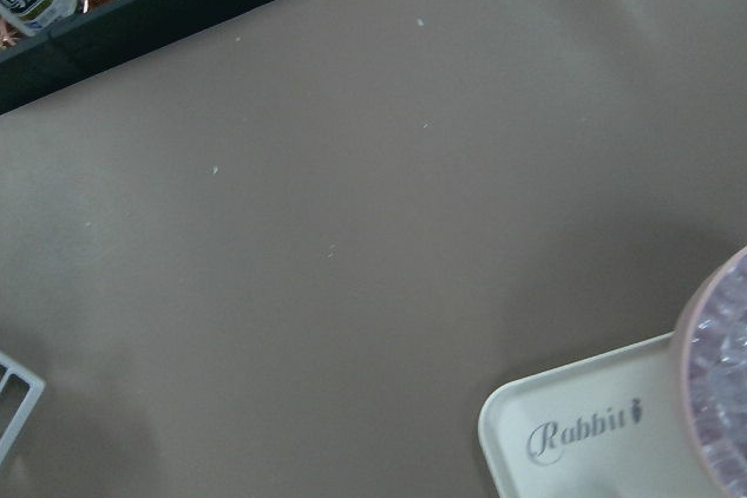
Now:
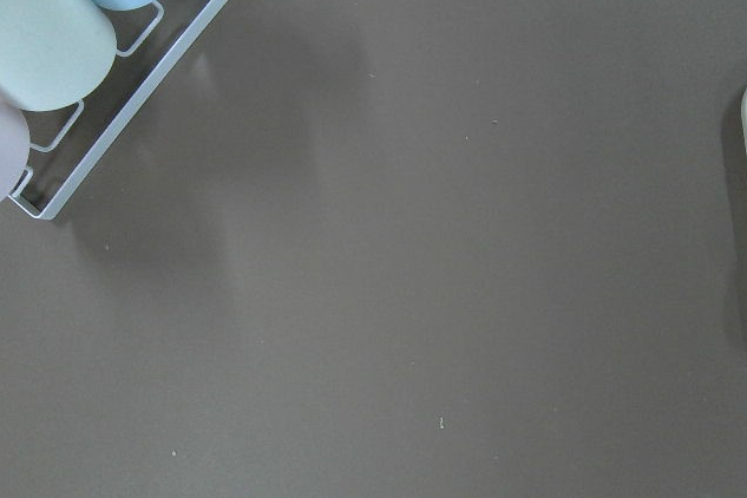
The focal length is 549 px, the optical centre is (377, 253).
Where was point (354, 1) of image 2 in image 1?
[138, 387]
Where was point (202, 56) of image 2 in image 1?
[18, 457]
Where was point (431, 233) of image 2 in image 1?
out of view
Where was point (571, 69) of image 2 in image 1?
[329, 415]
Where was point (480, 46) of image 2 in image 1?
[249, 409]
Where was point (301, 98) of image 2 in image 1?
[103, 484]
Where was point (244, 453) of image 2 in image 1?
out of view
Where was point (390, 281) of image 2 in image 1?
out of view
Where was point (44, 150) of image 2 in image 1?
out of view
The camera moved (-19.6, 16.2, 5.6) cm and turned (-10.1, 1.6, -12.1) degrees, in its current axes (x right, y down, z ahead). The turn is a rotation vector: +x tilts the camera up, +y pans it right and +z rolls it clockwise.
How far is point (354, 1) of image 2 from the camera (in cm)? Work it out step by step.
Same point in image 1: (138, 387)
Lens distortion: small
With the camera's turn undone = (138, 387) rotated by (10.1, -1.6, 12.1) degrees = (112, 236)
Disparity in x = 112 - 354 = -242 px
Pixels from centre = 112 - 377 = -265 px
Depth = (focal length * move right - pixels from centre * move ahead) / disparity = (549 * (-19.6) - (-265) * 5.6) / (-242) = (-10760.4 - (-1484)) / (-242) = -9276.4 / (-242) = 38.3 cm
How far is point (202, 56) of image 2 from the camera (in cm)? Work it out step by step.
Same point in image 1: (18, 457)
Lens distortion: small
With the camera's turn undone = (18, 457) rotated by (10.1, -1.6, 12.1) degrees = (-15, 278)
Disparity in y = 278 - 56 = 222 px
Pixels from centre = 278 - 253 = 25 px
Depth = (focal length * move down - pixels from centre * move ahead) / disparity = (549 * 16.2 - 25 * 5.6) / 222 = (8893.8 - 140) / 222 = 8753.8 / 222 = 39.4 cm
